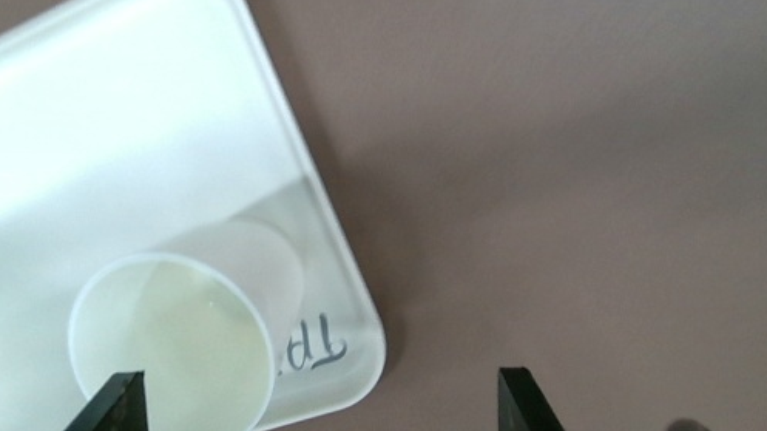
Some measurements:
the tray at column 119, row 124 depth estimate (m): 0.28
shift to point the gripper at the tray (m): 0.10 to the left and 0.06 up
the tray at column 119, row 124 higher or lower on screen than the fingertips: higher
